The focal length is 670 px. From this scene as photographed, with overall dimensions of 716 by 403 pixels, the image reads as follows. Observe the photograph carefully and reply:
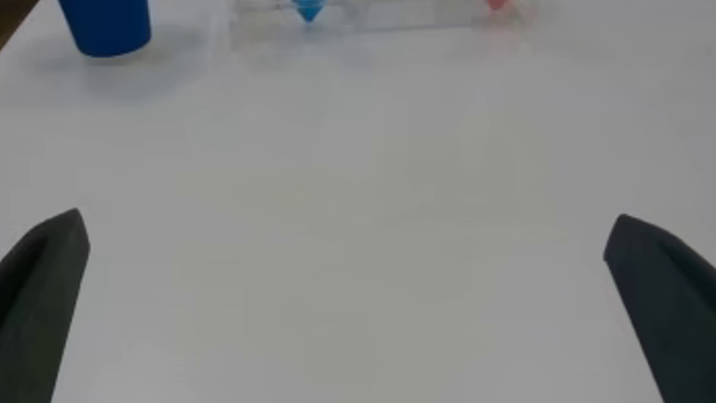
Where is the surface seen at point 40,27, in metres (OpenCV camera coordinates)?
(-0.277, -0.152, 0.569)

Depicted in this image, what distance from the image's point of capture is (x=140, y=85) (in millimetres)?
479

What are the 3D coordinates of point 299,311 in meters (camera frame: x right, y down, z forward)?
(-0.027, 0.051, 0.302)

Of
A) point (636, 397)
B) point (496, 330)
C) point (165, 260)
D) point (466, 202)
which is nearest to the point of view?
point (636, 397)

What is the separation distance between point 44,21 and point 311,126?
0.31 meters

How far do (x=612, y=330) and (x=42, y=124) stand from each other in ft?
1.22

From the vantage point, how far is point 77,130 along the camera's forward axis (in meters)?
0.43

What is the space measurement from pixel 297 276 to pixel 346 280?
0.079 feet

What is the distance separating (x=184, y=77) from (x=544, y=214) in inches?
10.97

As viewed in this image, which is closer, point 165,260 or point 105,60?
point 165,260

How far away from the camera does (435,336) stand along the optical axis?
291 mm

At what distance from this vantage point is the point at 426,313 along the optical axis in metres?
0.30

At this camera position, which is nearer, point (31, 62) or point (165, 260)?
point (165, 260)

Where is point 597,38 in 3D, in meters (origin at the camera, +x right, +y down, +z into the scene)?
(0.177, -0.120, 0.525)

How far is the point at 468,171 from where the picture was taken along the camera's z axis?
0.39 metres

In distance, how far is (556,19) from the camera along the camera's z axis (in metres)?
0.55

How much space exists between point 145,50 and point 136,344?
0.31 m

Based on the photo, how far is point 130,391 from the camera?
10.43 inches

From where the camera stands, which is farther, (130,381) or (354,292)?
(354,292)

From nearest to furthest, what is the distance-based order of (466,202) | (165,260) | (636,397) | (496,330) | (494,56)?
(636,397) → (496,330) → (165,260) → (466,202) → (494,56)

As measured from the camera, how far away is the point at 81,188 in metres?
0.38

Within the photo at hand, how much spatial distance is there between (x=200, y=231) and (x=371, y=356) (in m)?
0.12

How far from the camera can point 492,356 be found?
0.28m
